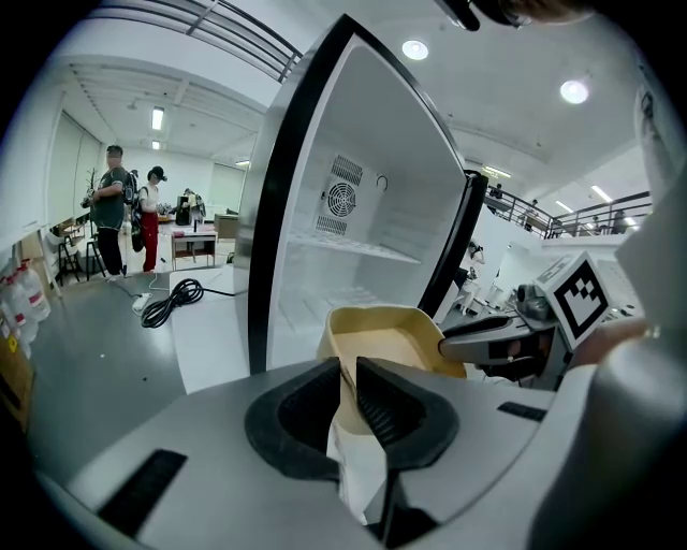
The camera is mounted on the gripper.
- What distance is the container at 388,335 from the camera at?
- 19.0cm
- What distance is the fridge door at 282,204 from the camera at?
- 12.2cm
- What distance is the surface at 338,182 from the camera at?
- 34.9cm
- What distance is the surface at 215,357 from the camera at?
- 22.0cm
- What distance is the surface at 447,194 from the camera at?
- 34.1cm
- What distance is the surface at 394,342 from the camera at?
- 18.6cm
